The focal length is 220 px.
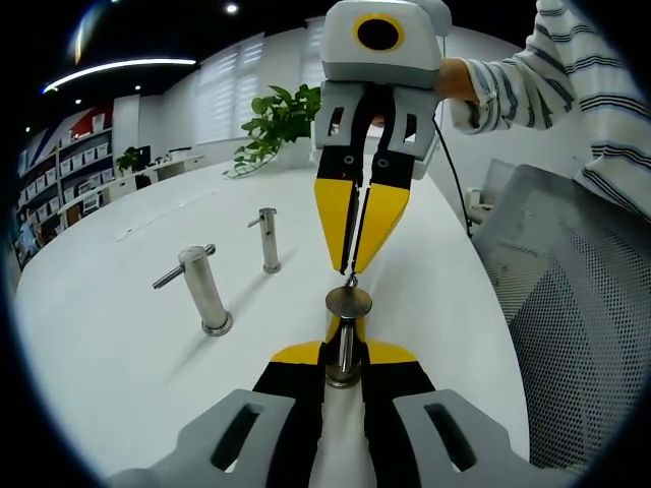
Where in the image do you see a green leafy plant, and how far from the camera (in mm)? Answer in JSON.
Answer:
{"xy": [279, 112], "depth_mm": 656}

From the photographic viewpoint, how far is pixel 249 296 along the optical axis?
0.175 metres

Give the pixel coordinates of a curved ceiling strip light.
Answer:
(123, 64)

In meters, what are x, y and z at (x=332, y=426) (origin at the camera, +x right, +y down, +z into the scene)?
(-0.004, 0.096, 0.087)

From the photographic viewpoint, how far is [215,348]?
0.402 feet

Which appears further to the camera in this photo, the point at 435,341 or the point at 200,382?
the point at 435,341

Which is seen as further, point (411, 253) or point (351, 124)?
point (411, 253)

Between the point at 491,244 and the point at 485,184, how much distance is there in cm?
197.3

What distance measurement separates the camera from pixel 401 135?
108 mm

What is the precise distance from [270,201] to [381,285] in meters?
0.301

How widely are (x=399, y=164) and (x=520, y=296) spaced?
0.729 feet

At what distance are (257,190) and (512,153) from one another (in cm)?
259.2

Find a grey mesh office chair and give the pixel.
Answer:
(570,296)

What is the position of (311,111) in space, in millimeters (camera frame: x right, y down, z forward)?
(-105, -505, 672)

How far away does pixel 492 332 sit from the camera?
0.472ft

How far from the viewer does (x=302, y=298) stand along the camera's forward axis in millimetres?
180

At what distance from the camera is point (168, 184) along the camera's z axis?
629 mm

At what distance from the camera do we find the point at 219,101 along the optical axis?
2465 millimetres

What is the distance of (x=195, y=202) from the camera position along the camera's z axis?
40.3 centimetres

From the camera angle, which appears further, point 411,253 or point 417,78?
point 411,253
